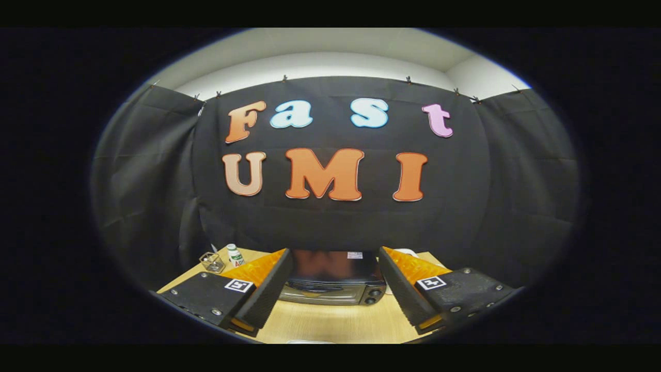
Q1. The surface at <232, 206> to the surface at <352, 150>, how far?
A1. 0.821 m

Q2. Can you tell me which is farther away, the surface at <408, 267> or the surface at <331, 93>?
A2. the surface at <331, 93>

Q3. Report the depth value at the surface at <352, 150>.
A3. 0.802 m

